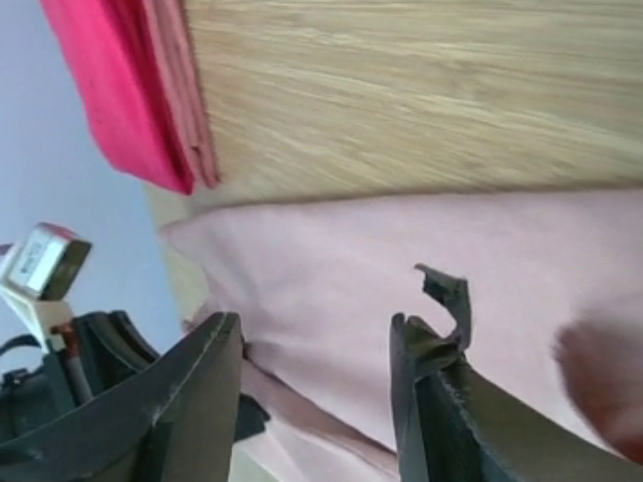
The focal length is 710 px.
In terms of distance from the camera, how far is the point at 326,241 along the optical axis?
0.32 metres

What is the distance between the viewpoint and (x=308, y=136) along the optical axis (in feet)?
1.03

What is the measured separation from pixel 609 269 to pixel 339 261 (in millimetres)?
154

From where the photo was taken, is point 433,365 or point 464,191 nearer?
point 433,365

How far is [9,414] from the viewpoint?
1.332 ft

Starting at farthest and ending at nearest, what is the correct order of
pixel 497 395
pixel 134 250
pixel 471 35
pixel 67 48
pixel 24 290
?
pixel 134 250, pixel 67 48, pixel 24 290, pixel 471 35, pixel 497 395

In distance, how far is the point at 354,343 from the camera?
0.33 m

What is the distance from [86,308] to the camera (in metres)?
0.75

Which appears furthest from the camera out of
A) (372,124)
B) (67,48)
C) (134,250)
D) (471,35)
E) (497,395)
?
(134,250)

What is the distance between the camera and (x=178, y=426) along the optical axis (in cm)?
8.6

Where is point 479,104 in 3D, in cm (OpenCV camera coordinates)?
(4.6, -4.0, 20.5)

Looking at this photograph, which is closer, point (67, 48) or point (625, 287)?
point (625, 287)

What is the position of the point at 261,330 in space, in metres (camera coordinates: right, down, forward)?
(-0.037, 0.056, 0.447)

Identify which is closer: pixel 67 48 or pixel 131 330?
pixel 131 330

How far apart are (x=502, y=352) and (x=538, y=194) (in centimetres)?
5.9

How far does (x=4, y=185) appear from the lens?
0.67 m

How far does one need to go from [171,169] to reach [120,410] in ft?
1.20

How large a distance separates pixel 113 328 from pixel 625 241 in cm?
34.6

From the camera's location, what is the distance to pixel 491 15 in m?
0.19

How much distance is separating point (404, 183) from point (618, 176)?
0.320ft

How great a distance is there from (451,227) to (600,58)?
0.08 meters

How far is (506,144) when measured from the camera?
0.656 ft

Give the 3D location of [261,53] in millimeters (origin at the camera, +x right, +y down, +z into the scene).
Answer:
(-28, -87, 329)
